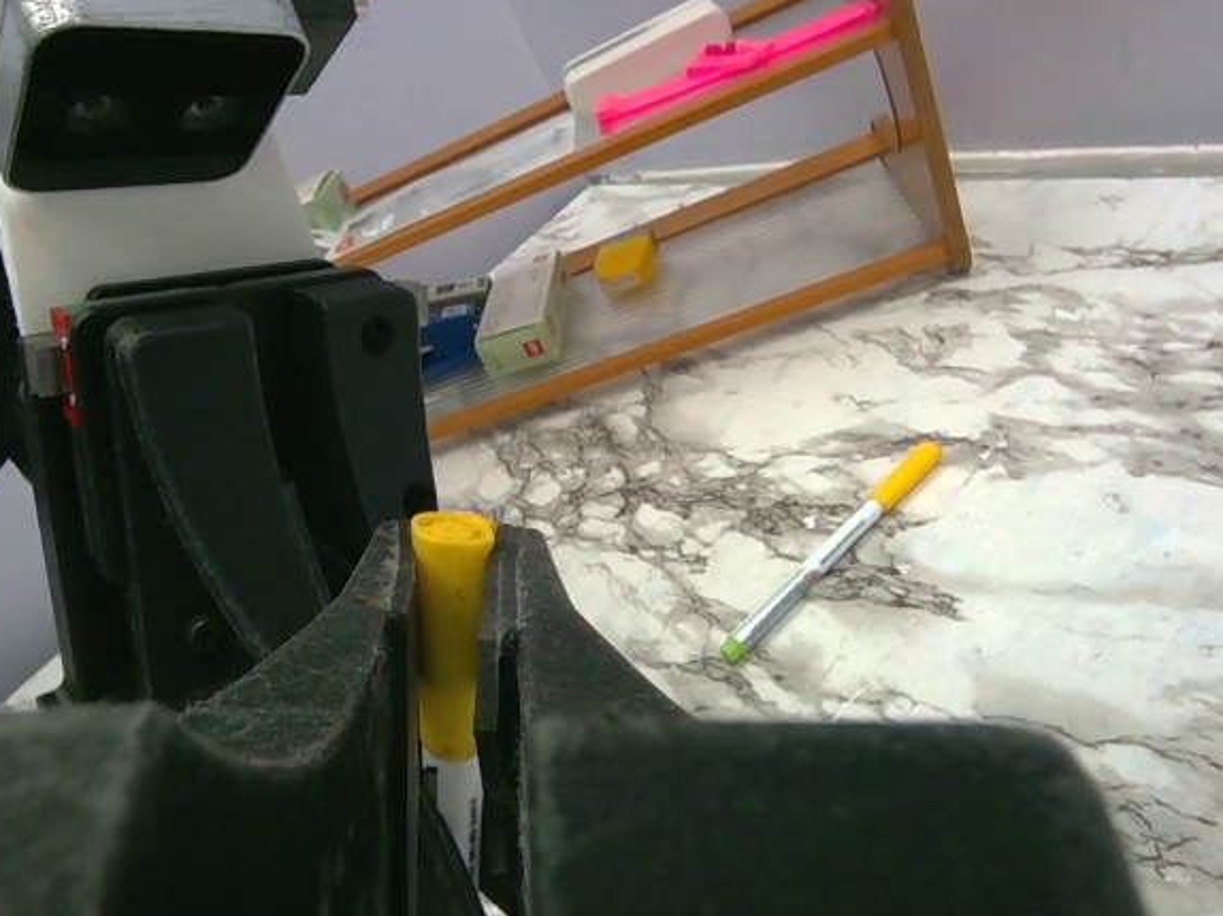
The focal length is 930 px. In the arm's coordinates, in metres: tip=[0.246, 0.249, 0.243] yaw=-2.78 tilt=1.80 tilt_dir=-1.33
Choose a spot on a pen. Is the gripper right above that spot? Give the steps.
Pen: at (891, 491)
Spot straight below the gripper: below the picture
Gap right in the picture ≈ 0.091 m
Gap up in the picture ≈ 0.209 m
Picture right, in the arm's axes = (cos(yaw), sin(yaw)) = (cos(-2.78), sin(-2.78)) = (-0.935, -0.354)
Picture up, in the arm's axes = (-sin(yaw), cos(yaw)) = (0.354, -0.935)
Move = gap right × picture right + gap up × picture up = 0.091 × (-0.935, -0.354) + 0.209 × (0.354, -0.935) = (-0.011, -0.228) m
Goal = tip + move = (0.246, 0.249) + (-0.011, -0.228) = (0.235, 0.021) m
Length of the move = √((-0.011)² + (-0.228)²) = 0.228 m
Lined up (within 0.02 m)? 0.228 ≥ 0.02, so no
